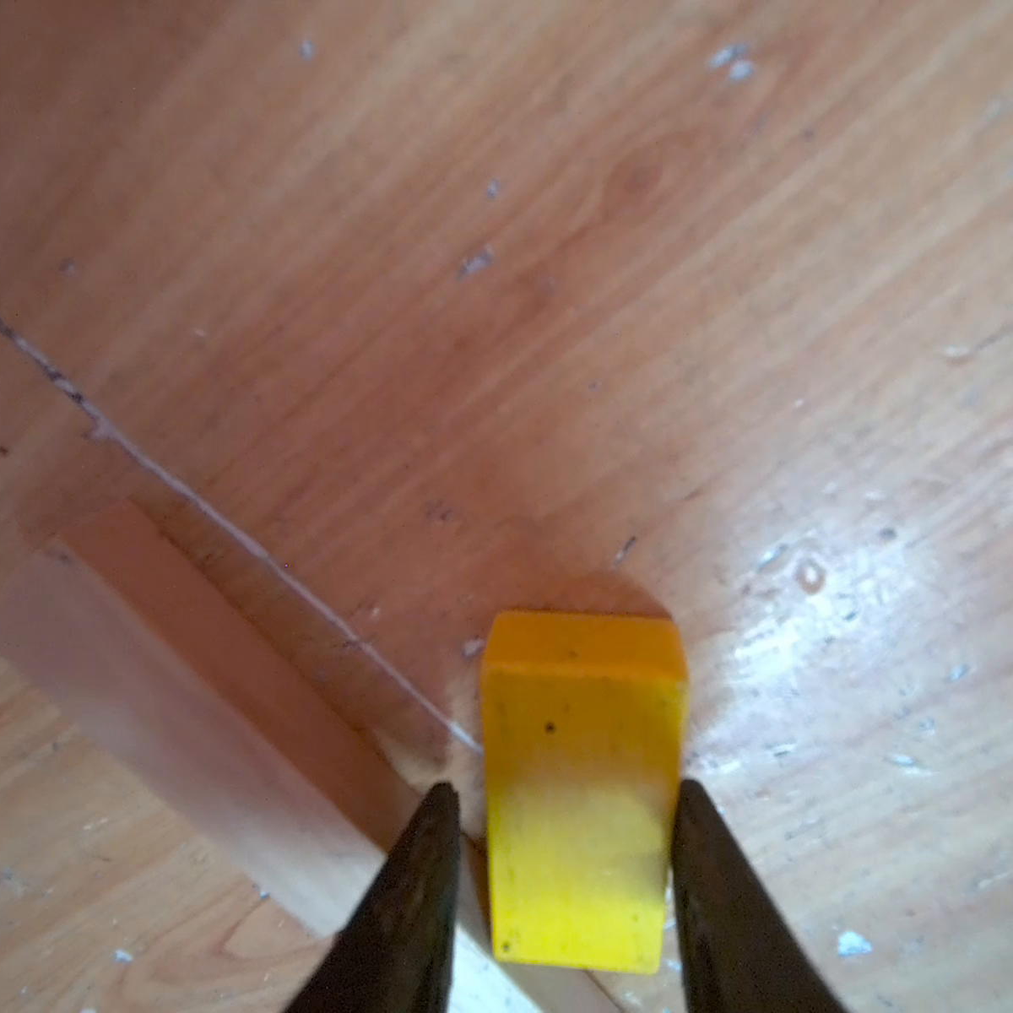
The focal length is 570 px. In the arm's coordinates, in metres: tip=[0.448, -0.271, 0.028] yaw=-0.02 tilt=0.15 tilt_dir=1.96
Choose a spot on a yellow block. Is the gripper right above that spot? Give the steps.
Yellow block: at (576, 694)
Where the gripper would land: (565, 810)
Gap right in the image ≈ 0.002 m
Gap up in the image ≈ 0.028 m
Image right, in the arm's axes = (cos(yaw), sin(yaw)) = (cos(-0.02), sin(-0.02)) = (1.000, -0.020)
Image up, in the arm's axes = (-sin(yaw), cos(yaw)) = (0.020, 1.000)
Move = gap right × image right + gap up × image up = 0.002 × (1.000, -0.020) + 0.028 × (0.020, 1.000) = (0.003, 0.028) m
New position = tip + move = (0.448, -0.271) + (0.003, 0.028) = (0.451, -0.243) m
Distance to move = √(0.003² + 0.028²) = 0.028 m
Lined up (within 0.02 m)? 0.028 ≥ 0.02, so no
